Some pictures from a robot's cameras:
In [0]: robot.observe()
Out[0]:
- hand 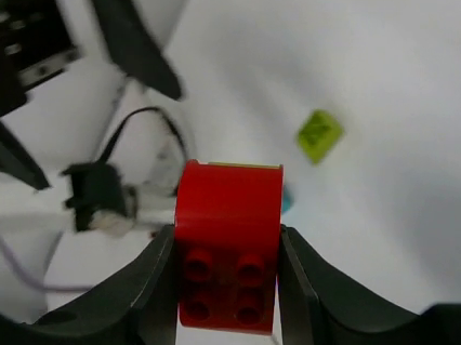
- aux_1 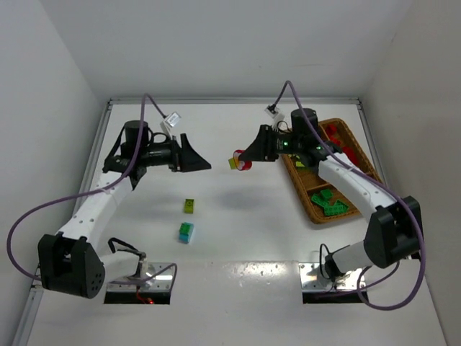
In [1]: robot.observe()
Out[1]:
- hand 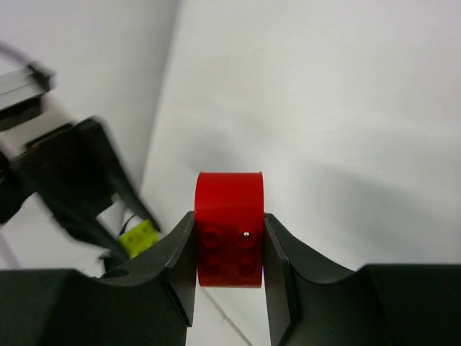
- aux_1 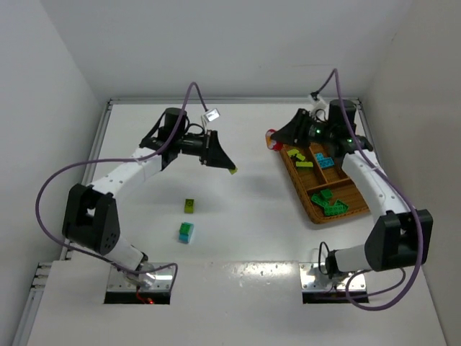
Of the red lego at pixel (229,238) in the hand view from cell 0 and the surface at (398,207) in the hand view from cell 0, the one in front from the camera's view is the red lego at pixel (229,238) in the hand view from cell 0.
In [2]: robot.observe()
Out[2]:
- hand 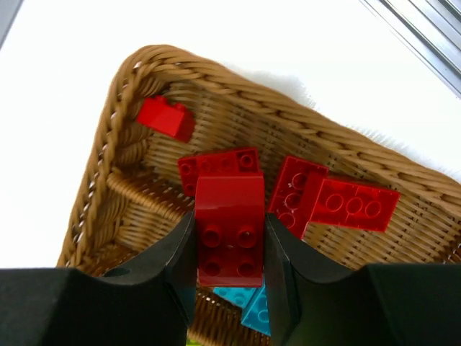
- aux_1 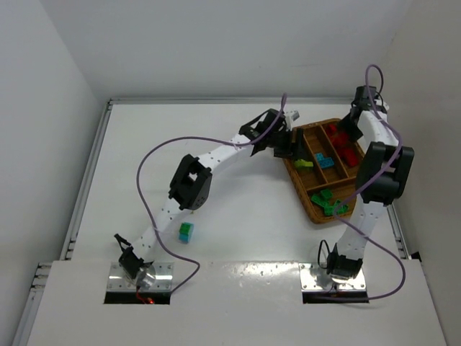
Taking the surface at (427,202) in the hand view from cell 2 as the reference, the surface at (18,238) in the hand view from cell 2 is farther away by 3.9 inches.
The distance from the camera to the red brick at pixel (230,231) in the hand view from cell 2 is 5.2 inches.
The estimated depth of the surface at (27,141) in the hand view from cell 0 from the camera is 34.0 inches.
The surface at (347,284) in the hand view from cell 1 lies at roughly 1.6 inches from the camera.
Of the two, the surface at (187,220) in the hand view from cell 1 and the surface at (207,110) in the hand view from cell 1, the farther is the surface at (207,110) in the hand view from cell 1.
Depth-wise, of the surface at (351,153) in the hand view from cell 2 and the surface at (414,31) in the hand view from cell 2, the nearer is the surface at (351,153) in the hand view from cell 2.
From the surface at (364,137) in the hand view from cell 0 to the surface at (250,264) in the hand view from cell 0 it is 11.9 inches.
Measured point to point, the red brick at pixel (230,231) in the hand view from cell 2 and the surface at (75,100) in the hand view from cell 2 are 8.4 inches apart.
